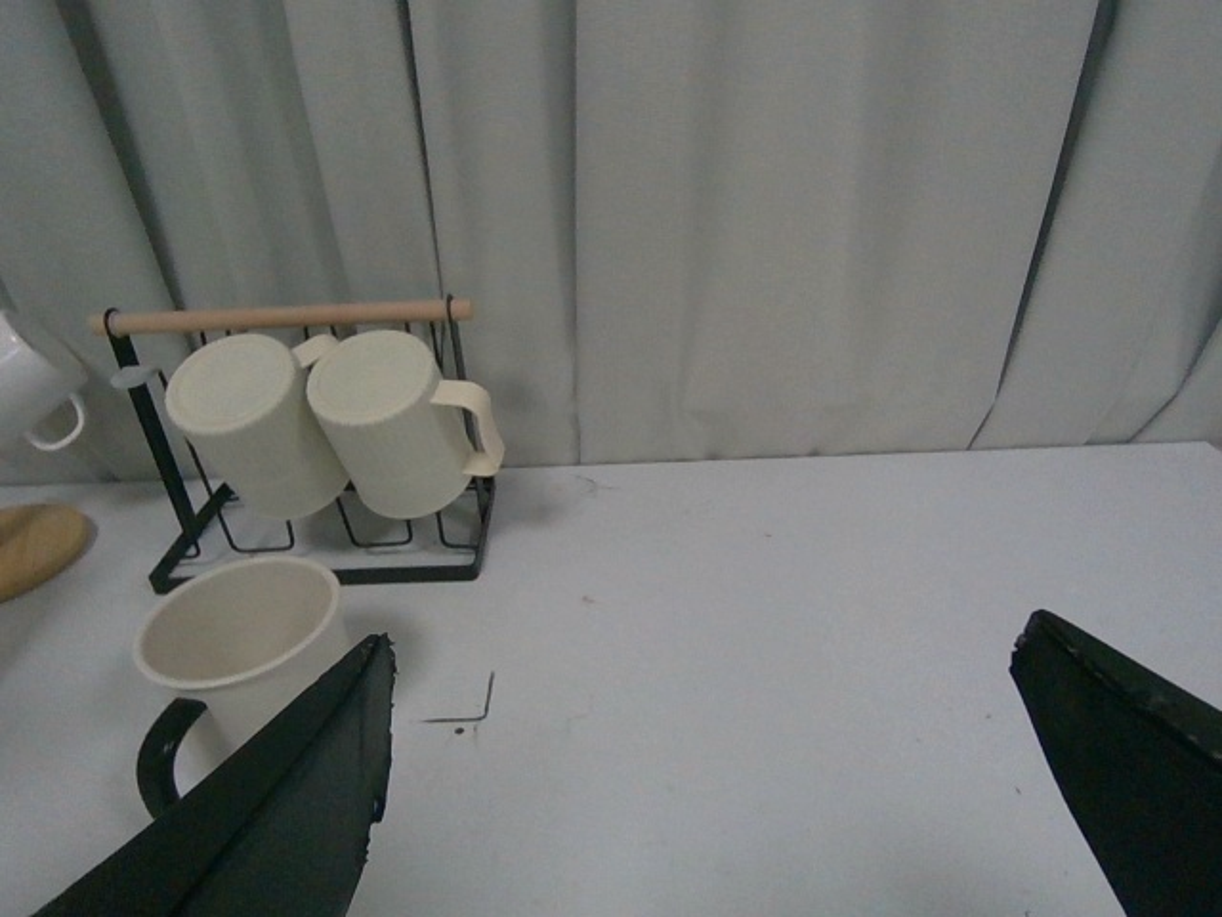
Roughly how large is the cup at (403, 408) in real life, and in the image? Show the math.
Actual size ≈ 11.6 cm
Edges: (362, 335), (453, 498)
Size in the image = sqrt((453 - 362)^2 + (498 - 335)^2) = 187 px
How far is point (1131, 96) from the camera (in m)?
0.470
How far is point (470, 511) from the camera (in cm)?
58.1
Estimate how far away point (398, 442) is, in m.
0.437
